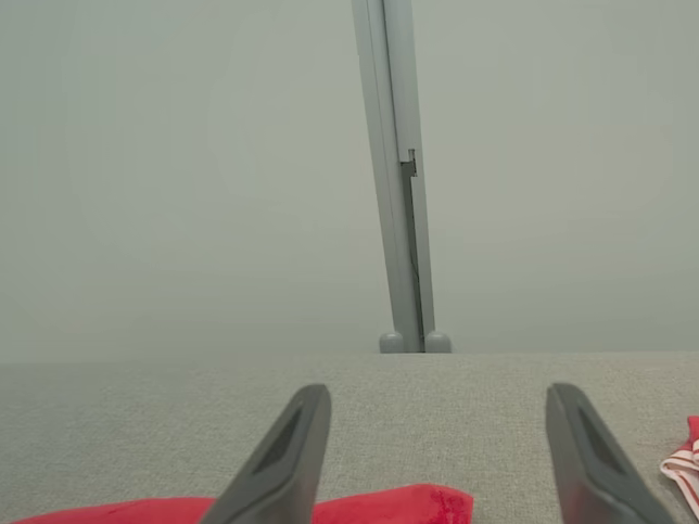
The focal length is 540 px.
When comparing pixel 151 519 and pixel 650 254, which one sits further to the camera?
pixel 650 254

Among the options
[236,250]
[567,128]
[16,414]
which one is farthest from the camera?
[236,250]

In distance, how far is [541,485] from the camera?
0.277 meters

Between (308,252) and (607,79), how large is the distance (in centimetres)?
46.1

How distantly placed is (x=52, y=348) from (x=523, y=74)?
88.9 cm

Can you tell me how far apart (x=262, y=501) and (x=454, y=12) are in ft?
2.294

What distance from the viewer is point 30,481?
14.12 inches

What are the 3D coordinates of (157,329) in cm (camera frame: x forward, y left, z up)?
(93.6, 32.2, -11.6)

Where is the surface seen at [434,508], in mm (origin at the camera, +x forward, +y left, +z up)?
(248, -40, -122)

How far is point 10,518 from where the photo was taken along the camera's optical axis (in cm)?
32.5

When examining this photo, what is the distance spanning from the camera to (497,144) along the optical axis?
70.5 cm

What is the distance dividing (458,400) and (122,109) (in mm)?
672

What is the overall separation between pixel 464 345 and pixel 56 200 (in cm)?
66.1

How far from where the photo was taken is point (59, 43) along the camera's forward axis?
823 mm

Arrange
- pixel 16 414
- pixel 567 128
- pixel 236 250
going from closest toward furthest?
pixel 16 414, pixel 567 128, pixel 236 250

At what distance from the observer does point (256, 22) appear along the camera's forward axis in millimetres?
746

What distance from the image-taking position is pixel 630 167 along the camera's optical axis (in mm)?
664

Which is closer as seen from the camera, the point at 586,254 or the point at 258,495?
the point at 258,495

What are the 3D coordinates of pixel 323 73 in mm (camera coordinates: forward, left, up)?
(743, 32, 239)

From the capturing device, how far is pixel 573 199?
0.696 m

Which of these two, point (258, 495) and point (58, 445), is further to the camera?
point (58, 445)

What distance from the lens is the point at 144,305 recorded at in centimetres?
92.8

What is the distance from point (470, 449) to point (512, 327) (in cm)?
48.5
